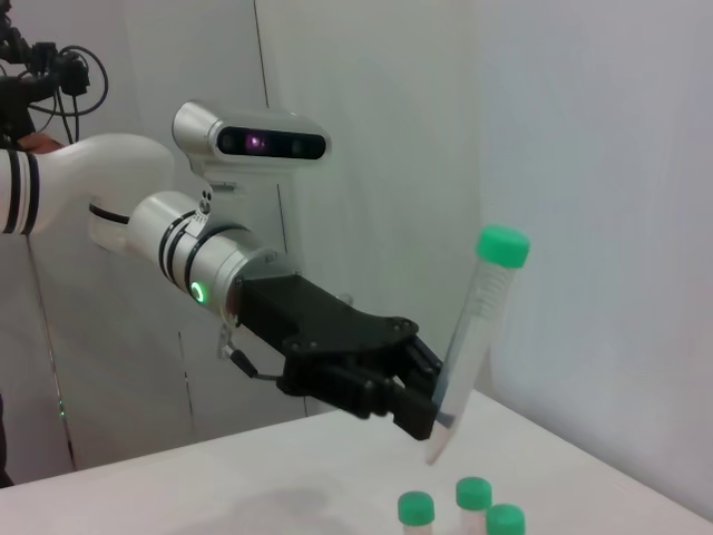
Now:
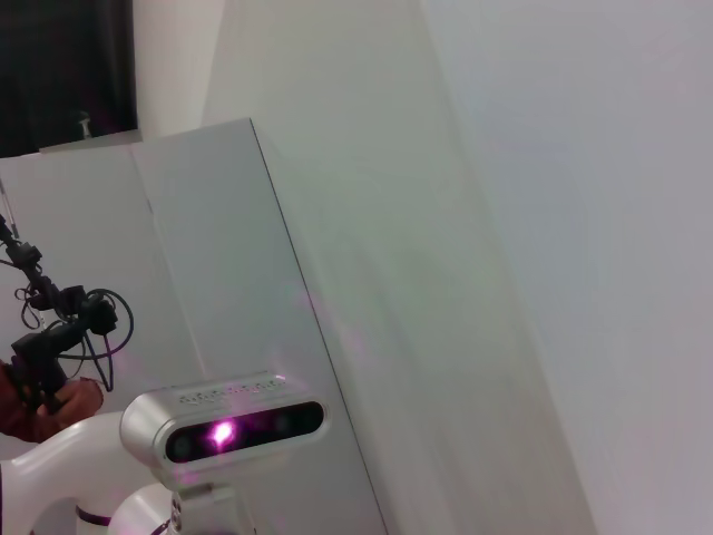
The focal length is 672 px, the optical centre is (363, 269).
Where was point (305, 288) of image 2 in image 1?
[266, 106]
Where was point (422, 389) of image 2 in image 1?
[360, 221]
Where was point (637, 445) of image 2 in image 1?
[532, 289]
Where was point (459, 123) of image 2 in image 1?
out of view
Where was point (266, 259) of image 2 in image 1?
[233, 67]
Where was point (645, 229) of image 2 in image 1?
[593, 104]
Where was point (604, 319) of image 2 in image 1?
[536, 179]
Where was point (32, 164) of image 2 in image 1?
out of view
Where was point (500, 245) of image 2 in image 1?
[465, 98]
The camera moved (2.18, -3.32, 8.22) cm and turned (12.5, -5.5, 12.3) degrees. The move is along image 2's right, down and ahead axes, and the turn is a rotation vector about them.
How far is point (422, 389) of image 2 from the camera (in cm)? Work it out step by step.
In image 1: (360, 221)
Lens distortion: small
With the camera's turn undone = (360, 221) rotated by (-12.5, 5.5, -12.3) degrees = (430, 362)
Parallax in y = 362 − 389 = -27 px
Pixels from centre = 362 − 269 = 93 px
Depth = (focal length × move down − pixels from centre × move ahead) / parallax = (672 × (-3.32) − 93 × 8.22) / (-27) = (-2231.04 − 764.46) / (-27) = -2995.5 / (-27) = 110.9 cm
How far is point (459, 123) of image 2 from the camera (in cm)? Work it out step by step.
In image 1: out of view, so can't triangulate
Estimated depth ≈ 81.1 cm
